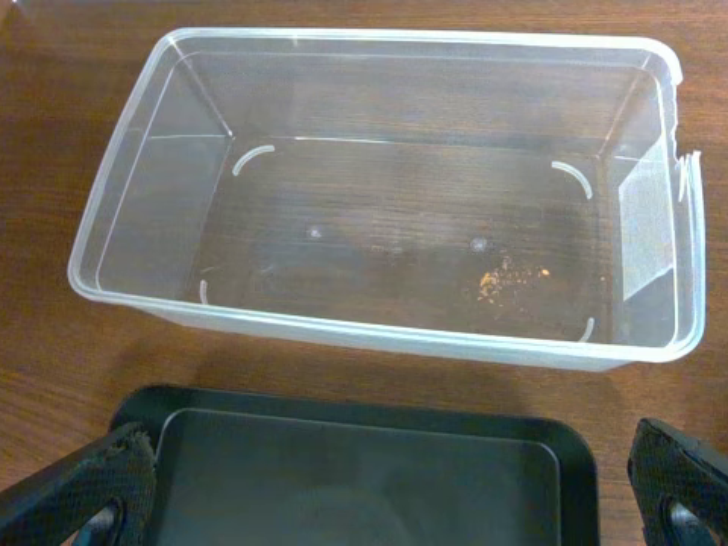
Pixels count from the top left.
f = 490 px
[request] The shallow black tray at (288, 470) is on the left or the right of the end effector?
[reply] Left
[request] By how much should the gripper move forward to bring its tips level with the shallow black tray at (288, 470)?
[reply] 146 millimetres
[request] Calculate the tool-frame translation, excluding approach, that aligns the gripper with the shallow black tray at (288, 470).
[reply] Left by 66 millimetres; down by 169 millimetres
